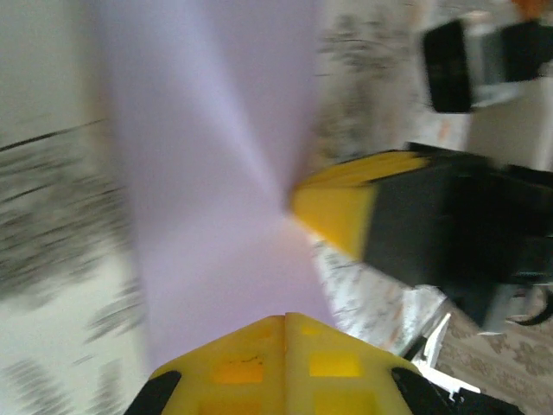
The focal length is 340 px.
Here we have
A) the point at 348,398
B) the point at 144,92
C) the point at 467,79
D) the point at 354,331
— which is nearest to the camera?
the point at 348,398

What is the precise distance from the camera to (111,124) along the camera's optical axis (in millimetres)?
91

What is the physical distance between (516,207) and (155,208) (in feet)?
0.47

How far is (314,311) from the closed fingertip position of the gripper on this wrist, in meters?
0.13

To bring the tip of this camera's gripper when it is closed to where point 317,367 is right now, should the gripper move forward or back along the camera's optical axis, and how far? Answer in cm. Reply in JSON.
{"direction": "back", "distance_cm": 2.2}

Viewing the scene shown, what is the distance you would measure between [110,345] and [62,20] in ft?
0.31

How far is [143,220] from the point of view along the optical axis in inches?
4.18

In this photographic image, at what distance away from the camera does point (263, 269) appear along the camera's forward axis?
0.16m

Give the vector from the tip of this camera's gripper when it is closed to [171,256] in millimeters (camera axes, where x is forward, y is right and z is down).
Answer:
(25, -40, -17)

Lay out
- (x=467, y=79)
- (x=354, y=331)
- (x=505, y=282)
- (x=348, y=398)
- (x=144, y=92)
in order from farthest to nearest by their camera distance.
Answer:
(x=354, y=331) > (x=467, y=79) > (x=505, y=282) > (x=144, y=92) > (x=348, y=398)

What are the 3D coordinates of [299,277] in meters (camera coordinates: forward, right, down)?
(0.190, 0.011, 0.039)

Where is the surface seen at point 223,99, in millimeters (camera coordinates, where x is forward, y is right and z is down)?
(116, -19, -37)

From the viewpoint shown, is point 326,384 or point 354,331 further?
point 354,331

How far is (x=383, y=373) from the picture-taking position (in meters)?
0.06

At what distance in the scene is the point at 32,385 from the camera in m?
0.10

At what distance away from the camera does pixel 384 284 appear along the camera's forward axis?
0.31 m

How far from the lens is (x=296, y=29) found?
133 mm

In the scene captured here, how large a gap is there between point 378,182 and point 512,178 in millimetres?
61

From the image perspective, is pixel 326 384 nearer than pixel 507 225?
Yes

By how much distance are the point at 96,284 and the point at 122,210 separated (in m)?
0.02

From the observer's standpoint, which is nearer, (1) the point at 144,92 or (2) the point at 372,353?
(2) the point at 372,353

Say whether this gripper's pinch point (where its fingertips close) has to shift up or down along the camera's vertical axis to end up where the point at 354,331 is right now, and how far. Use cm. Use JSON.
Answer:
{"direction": "down", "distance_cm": 7.1}

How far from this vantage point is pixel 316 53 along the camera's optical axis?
146 millimetres

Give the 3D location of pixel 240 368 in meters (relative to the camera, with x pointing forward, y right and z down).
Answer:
(0.072, -0.008, 0.035)

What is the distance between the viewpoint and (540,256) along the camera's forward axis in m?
0.13

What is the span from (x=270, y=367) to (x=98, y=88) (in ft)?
0.26

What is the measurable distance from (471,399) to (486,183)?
386 mm
